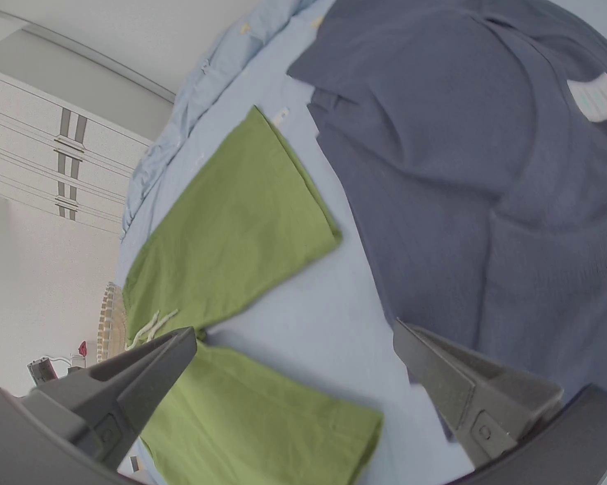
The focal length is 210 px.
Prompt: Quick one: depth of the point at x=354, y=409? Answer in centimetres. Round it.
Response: Approximately 10 centimetres.

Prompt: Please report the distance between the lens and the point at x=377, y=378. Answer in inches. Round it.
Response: 4 inches, roughly.

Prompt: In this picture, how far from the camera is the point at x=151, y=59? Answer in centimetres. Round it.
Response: Depth: 93 centimetres.

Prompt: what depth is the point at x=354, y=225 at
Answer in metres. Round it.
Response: The point at x=354, y=225 sits about 0.14 metres away.

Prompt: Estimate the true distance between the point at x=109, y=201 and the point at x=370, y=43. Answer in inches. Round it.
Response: roughly 86 inches

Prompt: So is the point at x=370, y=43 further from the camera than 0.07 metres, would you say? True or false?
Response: true

